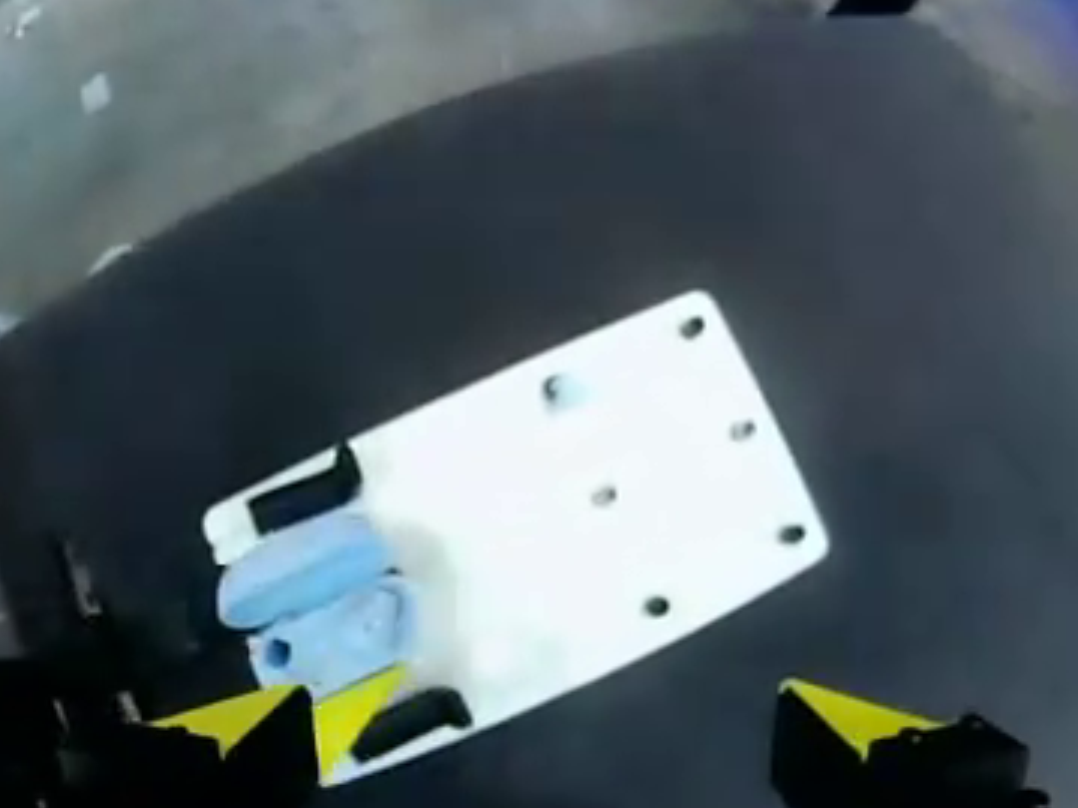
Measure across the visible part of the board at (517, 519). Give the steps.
Real span ≈ 15.7 cm
Edges: (460, 391), (590, 679)
Span in pixels = √((590 - 460)² + (679 - 391)²) = 316 px
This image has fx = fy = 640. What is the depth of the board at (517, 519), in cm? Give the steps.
Depth = focal length × real span / span in pixels = 640 × 15.7 / 316 = 31.8 cm
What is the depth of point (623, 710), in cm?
30.3
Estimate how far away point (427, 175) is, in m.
0.34
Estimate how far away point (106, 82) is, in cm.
111.5
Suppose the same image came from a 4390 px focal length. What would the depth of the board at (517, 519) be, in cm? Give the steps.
Depth = focal length × real span / span in pixels = 4390 × 15.7 / 316 = 218.1 cm
